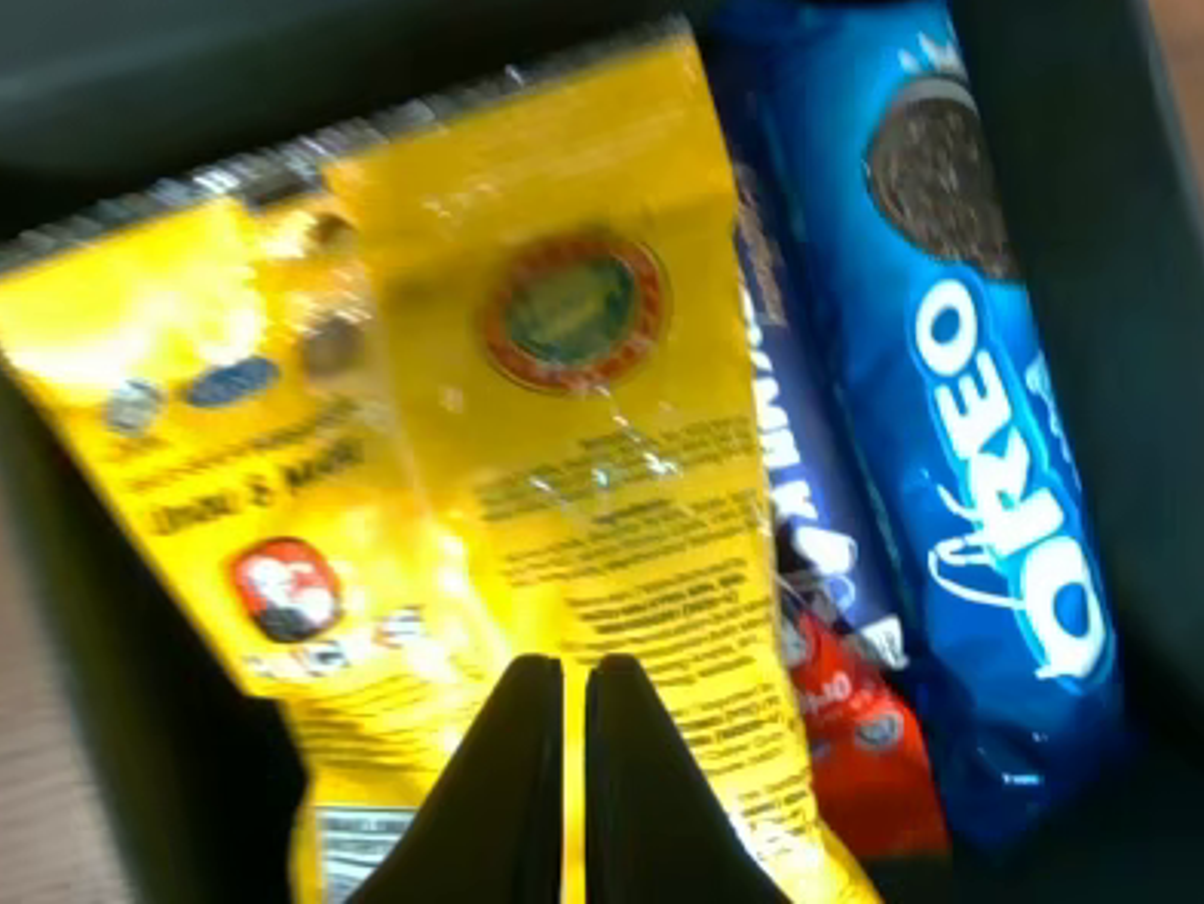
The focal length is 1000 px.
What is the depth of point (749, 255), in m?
0.20
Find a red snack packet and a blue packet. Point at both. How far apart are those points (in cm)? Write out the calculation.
Red snack packet: pixel (862, 733), depth ~ 20.4 cm
Blue packet: pixel (837, 78), depth ~ 19.4 cm
Offset in the image plane ~ 13.2 cm
Depth offset = 20.4 - 19.4 = 1.0 cm
Straight-line distance = sqrt(offset in the image plane**2 + depth offset**2) = sqrt(13.2**2 + 1.0**2) = 13.2 cm
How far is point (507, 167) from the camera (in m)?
0.15
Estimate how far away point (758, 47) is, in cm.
20.0
